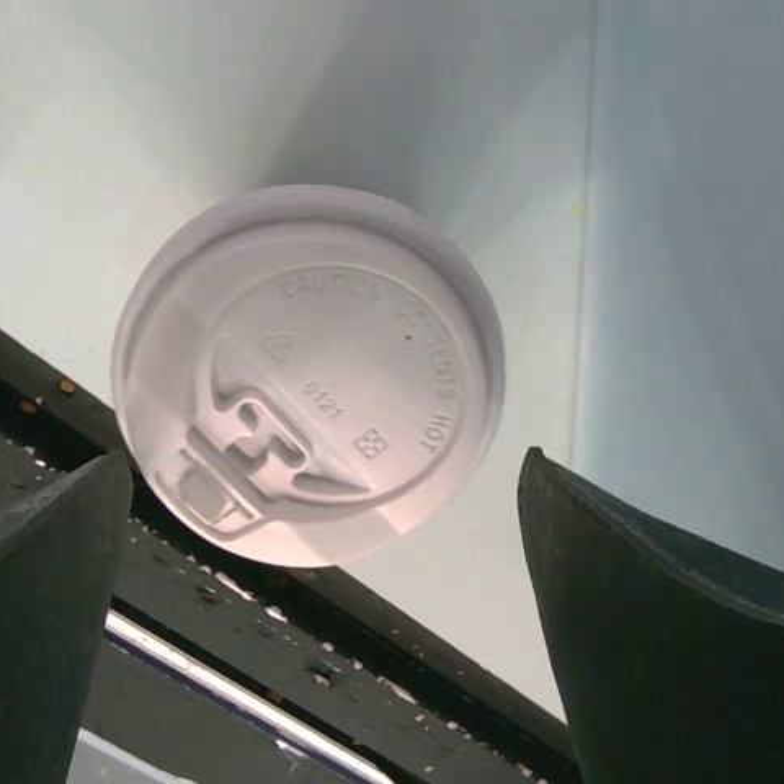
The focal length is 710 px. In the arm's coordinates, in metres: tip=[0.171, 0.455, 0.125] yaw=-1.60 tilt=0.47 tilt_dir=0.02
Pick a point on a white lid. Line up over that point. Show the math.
White lid: pixel (311, 366)
Where the gripper would land: (323, 451)
Offset right in the image ≈ -0.003 m
Offset up in the image ≈ 0.020 m
Image right, in the arm's axes = (cos(yaw), sin(yaw)) = (cos(-1.60), sin(-1.60)) = (-0.029, -1.000)
Image up, in the arm's axes = (-sin(yaw), cos(yaw)) = (1.000, -0.029)
Move = offset right × image right + offset up × image up = -0.003 × (-0.029, -1.000) + 0.020 × (1.000, -0.029) = (0.020, 0.002) m
Target = tip + move = (0.171, 0.455) + (0.020, 0.002) = (0.191, 0.457) m
Length of the move = √(0.020² + 0.002²) = 0.02010 m
Lined up to begin with (within 0.02 m)? 0.02010 ≥ 0.02, so no
